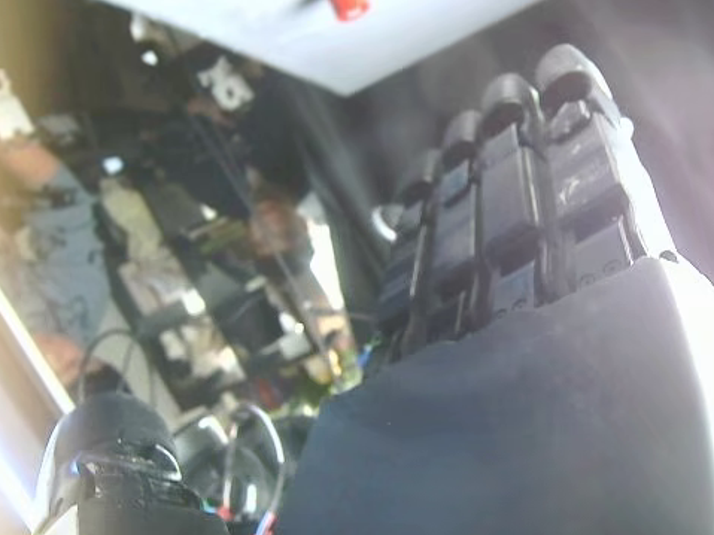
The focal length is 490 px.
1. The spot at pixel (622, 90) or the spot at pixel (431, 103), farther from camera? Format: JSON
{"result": "spot at pixel (431, 103)"}
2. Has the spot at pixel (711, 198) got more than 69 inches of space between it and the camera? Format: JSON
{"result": false}
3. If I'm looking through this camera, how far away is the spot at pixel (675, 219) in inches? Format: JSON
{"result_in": 32.8}
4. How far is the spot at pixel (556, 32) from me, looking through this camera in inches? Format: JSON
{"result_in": 31.4}
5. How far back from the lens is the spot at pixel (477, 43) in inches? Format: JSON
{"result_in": 33.2}
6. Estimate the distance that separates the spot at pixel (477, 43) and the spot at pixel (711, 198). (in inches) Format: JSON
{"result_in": 19.9}
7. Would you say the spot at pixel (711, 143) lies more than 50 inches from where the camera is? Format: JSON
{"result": false}
